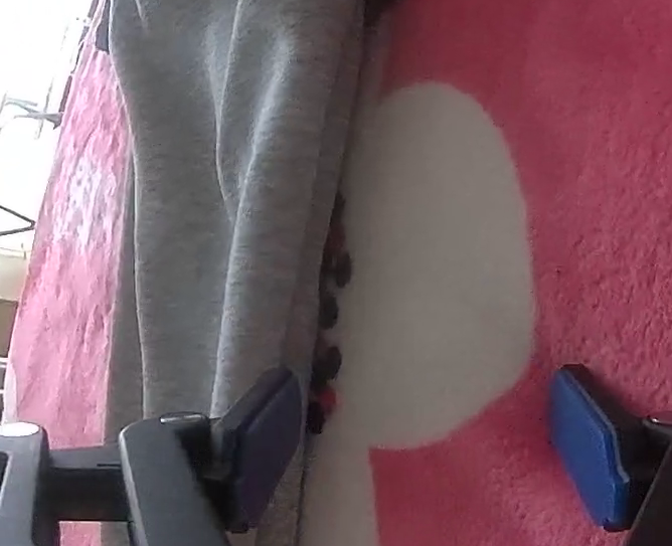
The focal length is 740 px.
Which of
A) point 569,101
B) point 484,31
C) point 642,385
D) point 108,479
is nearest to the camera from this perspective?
point 108,479

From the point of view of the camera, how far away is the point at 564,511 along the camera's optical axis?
5.55 inches

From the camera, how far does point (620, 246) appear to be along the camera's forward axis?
138 millimetres

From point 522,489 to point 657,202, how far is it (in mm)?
66

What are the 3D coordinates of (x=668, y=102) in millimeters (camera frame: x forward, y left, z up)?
(131, -63, 32)

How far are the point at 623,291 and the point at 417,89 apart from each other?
0.302 feet

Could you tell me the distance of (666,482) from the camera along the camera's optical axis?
2.97 inches

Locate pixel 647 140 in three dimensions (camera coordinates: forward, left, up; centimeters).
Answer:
(13.5, -6.0, 2.5)

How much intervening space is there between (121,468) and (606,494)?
0.207 feet

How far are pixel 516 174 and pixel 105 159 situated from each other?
38.2 centimetres

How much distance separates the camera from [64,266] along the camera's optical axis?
1.815 ft

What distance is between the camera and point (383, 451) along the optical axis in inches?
7.69

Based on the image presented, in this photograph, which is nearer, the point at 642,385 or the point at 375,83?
the point at 642,385

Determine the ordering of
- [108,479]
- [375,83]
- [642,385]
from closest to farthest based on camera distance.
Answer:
[108,479]
[642,385]
[375,83]

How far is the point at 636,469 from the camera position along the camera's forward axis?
0.294 feet

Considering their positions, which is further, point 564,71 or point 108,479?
point 564,71

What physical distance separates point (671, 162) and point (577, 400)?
51 millimetres

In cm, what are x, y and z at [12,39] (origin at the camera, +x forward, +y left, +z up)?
(245.9, 119.7, 81.2)

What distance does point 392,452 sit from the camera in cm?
19.2

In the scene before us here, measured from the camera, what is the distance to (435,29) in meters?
0.199

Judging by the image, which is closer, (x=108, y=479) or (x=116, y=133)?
(x=108, y=479)

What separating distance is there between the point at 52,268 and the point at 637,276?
0.541 metres

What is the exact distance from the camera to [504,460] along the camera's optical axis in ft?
0.518
